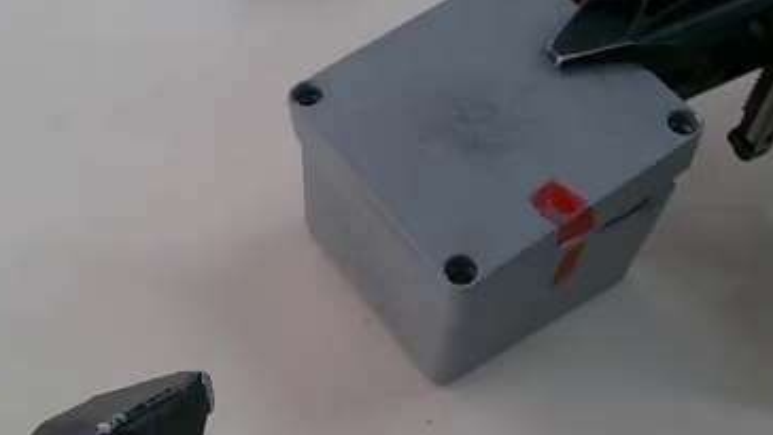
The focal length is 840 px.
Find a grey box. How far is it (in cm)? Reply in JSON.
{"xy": [487, 185], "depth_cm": 19.5}
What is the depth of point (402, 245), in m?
0.20
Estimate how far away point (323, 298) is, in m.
0.25
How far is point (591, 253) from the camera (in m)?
0.22
